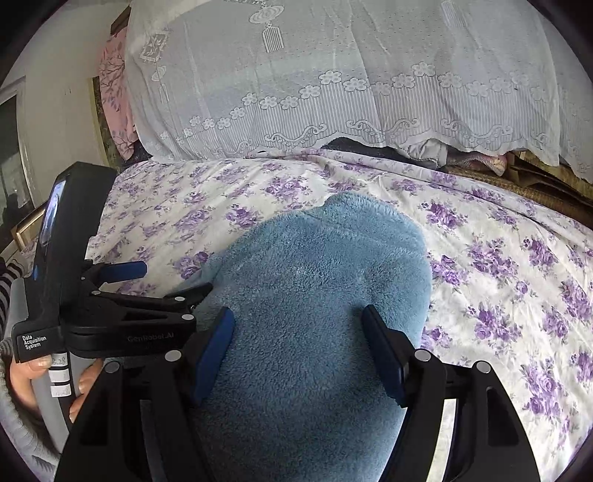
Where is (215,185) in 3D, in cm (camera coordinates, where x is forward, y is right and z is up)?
(40.2, -15.9, 12.8)

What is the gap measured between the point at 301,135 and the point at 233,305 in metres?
0.52

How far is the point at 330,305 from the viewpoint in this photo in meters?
0.11

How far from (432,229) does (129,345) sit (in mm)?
310

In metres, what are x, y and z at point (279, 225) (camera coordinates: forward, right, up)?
(0.155, -0.013, 0.019)

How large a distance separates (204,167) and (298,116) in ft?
0.91

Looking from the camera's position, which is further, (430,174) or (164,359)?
(430,174)

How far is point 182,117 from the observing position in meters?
0.60

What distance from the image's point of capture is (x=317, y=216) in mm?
159

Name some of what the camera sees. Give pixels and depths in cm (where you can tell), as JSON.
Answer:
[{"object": "white lace cover", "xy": [334, 93]}, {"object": "pink floral cloth", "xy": [115, 93]}, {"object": "garment", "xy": [319, 282], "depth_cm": 11.9}]

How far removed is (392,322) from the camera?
104 millimetres

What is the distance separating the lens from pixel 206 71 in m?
0.47

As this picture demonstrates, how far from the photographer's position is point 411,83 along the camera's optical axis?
0.34 meters

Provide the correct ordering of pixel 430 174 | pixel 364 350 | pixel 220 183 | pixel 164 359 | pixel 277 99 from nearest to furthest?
pixel 164 359
pixel 364 350
pixel 430 174
pixel 220 183
pixel 277 99

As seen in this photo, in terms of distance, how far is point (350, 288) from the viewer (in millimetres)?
117

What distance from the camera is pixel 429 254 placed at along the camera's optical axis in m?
0.22

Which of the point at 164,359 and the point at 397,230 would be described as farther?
the point at 397,230

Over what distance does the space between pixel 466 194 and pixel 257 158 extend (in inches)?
17.83
